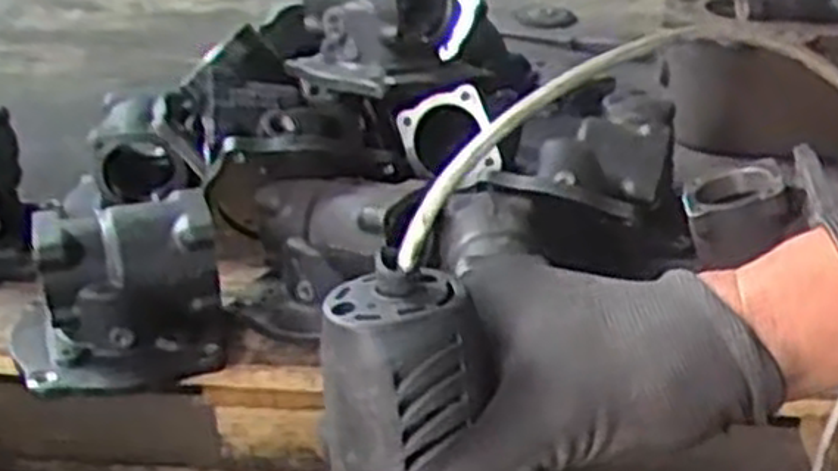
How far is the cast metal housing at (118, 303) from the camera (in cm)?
78.0
